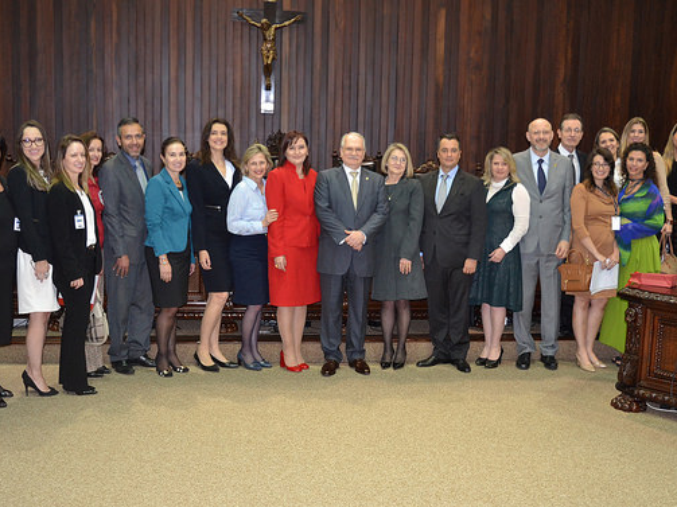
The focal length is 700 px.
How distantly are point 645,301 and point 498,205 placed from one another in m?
1.16

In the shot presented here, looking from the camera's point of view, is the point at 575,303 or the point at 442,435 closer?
the point at 442,435

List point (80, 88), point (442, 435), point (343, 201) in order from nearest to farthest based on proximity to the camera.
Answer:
point (442, 435)
point (343, 201)
point (80, 88)

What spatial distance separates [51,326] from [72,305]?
1297 mm

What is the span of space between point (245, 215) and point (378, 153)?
120 inches

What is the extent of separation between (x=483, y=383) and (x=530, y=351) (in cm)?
60

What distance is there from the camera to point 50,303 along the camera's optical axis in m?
3.78

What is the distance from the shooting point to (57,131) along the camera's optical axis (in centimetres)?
663

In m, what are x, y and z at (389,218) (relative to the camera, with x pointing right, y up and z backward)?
(0.32, 0.22, -4.45)

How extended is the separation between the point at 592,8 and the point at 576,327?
13.5 ft

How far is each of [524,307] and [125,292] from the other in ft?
8.51

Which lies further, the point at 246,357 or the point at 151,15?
the point at 151,15

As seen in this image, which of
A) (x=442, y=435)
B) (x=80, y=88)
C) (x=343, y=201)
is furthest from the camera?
(x=80, y=88)

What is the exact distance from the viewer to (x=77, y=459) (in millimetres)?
2975

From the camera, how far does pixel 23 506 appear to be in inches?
99.4

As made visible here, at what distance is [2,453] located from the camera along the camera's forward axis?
303cm

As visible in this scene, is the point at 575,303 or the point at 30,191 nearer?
the point at 30,191

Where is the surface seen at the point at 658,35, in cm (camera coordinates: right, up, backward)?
(339, 231, -744)

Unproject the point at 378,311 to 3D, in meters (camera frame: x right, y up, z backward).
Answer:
(0.31, -0.45, -5.41)

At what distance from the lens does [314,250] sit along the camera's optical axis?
4417 millimetres

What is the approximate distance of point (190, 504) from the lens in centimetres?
256

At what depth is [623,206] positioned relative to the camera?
14.9 feet

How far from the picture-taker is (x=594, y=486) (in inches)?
111
